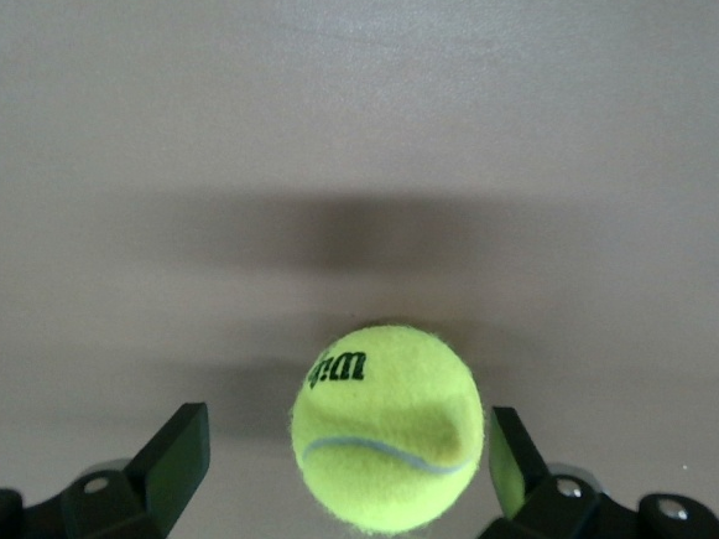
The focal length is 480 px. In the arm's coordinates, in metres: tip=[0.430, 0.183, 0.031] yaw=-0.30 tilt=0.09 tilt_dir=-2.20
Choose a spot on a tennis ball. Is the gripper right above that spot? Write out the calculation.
Tennis ball: pixel (389, 414)
Spot straight below the gripper: (354, 418)
Offset right in the image ≈ 0.012 m
Offset up in the image ≈ 0.011 m
Image right, in the arm's axes = (cos(yaw), sin(yaw)) = (cos(-0.30), sin(-0.30)) = (0.955, -0.296)
Image up, in the arm's axes = (-sin(yaw), cos(yaw)) = (0.296, 0.955)
Move = offset right × image right + offset up × image up = 0.012 × (0.955, -0.296) + 0.011 × (0.296, 0.955) = (0.015, 0.007) m
Target = tip + move = (0.430, 0.183) + (0.015, 0.007) = (0.445, 0.190) m
Distance to move = √(0.015² + 0.007²) = 0.017 m
Lined up (within 0.02 m)? 0.017 < 0.02, so yes
